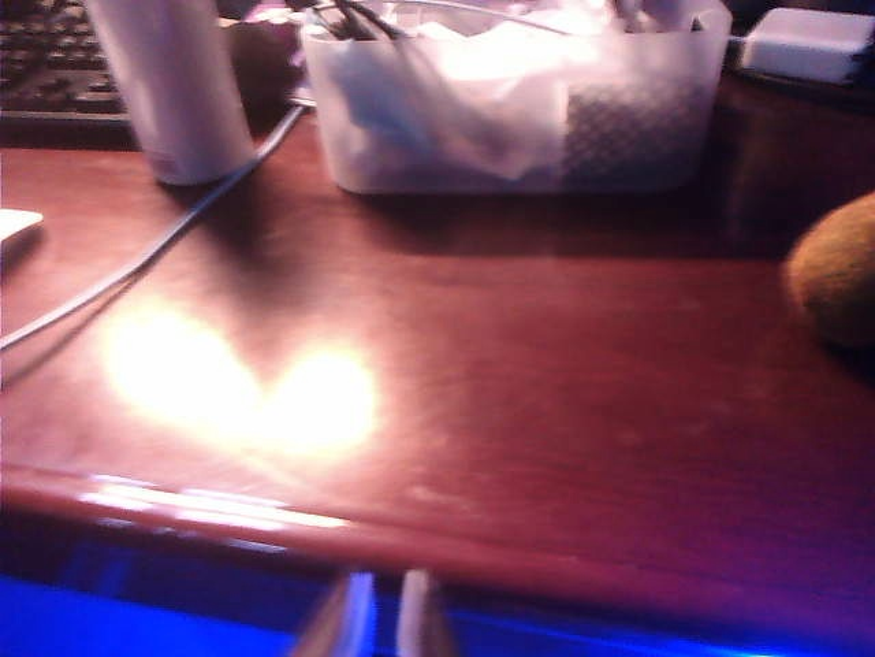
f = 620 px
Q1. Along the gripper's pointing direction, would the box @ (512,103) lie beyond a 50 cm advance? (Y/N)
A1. N.

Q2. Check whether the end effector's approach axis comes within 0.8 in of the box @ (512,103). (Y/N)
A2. N.

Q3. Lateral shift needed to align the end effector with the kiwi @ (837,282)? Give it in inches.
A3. 6 in right.

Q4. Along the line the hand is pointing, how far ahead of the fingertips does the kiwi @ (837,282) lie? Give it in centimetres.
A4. ~15 cm.

